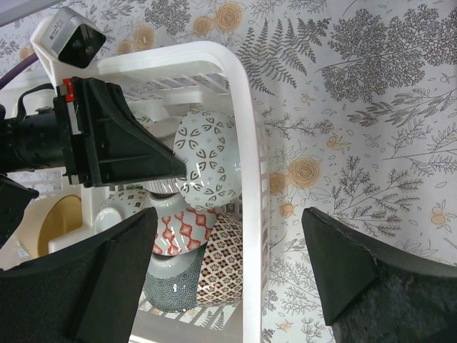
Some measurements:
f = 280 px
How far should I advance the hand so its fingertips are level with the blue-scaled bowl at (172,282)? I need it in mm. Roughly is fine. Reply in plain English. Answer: Around 32 mm forward.
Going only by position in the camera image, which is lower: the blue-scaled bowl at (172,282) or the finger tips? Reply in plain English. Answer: In the camera image, the blue-scaled bowl at (172,282) appears lower than the finger tips.
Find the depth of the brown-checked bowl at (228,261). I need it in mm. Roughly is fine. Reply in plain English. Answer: It's about 295 mm away.
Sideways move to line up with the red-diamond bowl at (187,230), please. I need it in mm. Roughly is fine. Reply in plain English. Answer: Around 50 mm left.
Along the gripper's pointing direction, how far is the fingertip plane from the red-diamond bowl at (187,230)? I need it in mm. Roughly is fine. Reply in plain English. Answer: Roughly 76 mm ahead of the tips.
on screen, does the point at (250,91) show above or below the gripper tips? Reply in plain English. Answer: The point at (250,91) appears above the gripper tips in the photo.
